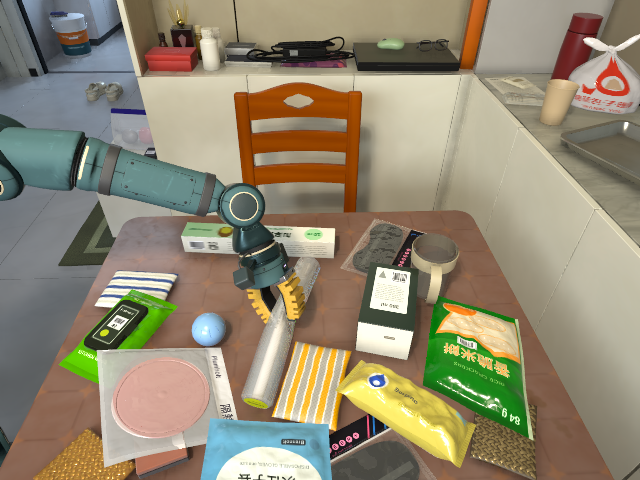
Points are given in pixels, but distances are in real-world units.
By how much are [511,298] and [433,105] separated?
1.047m

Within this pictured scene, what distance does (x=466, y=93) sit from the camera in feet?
5.390

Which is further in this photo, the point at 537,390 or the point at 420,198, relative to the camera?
the point at 420,198

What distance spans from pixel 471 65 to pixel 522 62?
0.579 feet

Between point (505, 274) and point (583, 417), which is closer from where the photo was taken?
point (583, 417)

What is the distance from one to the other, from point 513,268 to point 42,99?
3907 millimetres

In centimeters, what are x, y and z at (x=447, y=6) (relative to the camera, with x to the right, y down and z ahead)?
(51.1, -93.6, 174.7)

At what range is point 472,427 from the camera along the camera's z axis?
61.3 cm

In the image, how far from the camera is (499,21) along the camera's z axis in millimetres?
1500

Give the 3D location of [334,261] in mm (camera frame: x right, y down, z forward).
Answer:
(31, 45, 919)

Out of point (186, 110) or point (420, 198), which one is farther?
point (420, 198)

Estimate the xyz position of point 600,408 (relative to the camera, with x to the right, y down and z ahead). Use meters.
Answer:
(0.602, 0.362, 0.936)

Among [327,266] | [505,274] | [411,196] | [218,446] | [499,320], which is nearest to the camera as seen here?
[218,446]

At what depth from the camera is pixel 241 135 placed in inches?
54.66

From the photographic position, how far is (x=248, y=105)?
1342mm

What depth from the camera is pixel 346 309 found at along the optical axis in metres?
0.815

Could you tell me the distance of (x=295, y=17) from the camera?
1747 millimetres

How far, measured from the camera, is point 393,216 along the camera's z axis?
104.7cm

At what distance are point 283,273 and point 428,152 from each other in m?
1.283

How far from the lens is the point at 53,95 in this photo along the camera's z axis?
12.114 feet

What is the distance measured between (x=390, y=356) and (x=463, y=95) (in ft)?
4.132

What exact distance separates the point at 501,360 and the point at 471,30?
1.323m

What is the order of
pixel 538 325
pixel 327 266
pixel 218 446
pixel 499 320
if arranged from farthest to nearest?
pixel 538 325, pixel 327 266, pixel 499 320, pixel 218 446
